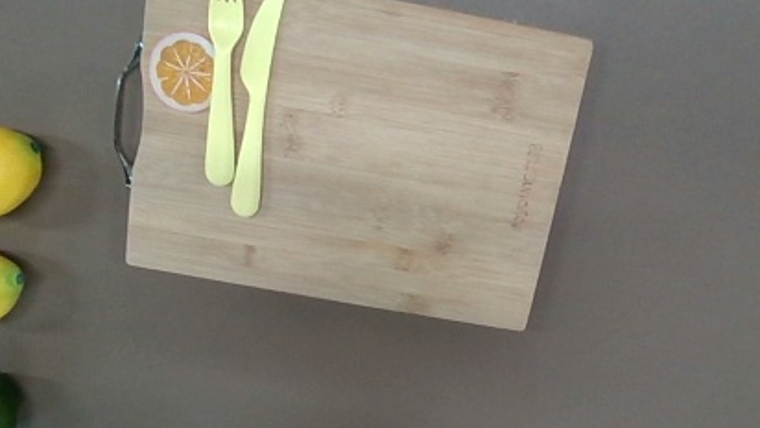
Would you mind estimating how wide the orange at pixel (183, 56) is? (in millimetres) 45
Please tell me the depth of the orange at pixel (183, 56) as seen from the camera. (in millimetres) 518
